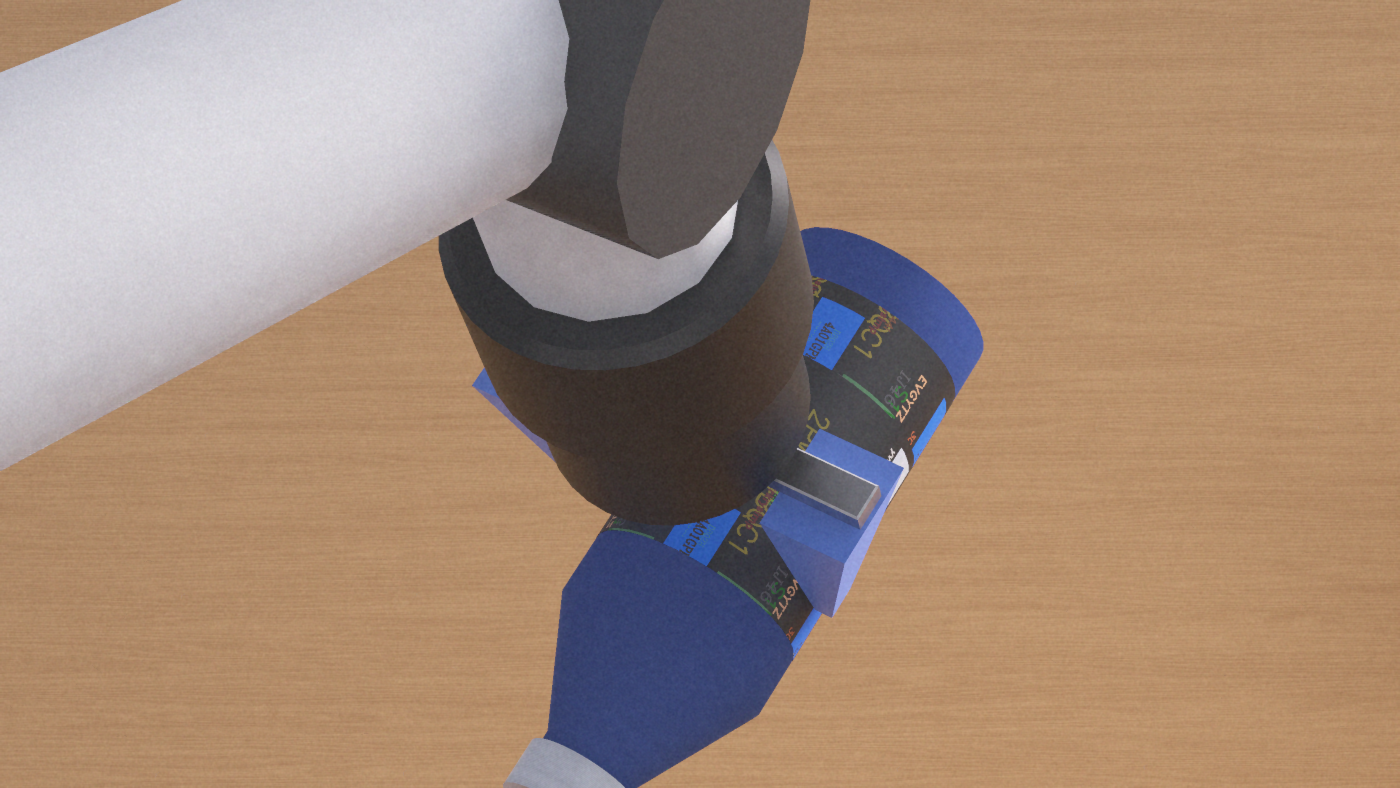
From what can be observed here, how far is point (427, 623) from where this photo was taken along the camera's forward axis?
93.72 inches

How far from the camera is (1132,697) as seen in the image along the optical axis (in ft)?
7.638

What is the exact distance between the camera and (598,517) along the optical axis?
2459 millimetres

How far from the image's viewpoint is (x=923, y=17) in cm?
291.4

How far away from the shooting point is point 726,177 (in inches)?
25.23

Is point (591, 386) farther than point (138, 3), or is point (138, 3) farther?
point (138, 3)

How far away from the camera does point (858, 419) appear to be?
2.709ft

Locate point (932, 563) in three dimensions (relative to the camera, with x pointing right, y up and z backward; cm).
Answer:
(16.9, -12.3, -242.4)

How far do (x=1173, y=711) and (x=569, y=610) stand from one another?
1552mm

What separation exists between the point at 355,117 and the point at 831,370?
29.8 cm

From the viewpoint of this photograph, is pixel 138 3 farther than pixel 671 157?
Yes

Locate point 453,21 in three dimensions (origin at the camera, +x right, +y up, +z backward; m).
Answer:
(-0.042, 0.064, -0.571)

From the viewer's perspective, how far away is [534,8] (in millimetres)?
589

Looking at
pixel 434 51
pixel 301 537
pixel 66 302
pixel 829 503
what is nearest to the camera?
pixel 66 302

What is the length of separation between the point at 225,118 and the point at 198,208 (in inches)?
0.71

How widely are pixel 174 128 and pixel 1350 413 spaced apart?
210.9 centimetres

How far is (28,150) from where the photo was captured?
1.618 feet

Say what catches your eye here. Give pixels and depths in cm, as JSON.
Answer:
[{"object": "bottle", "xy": [721, 584], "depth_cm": 80.5}]
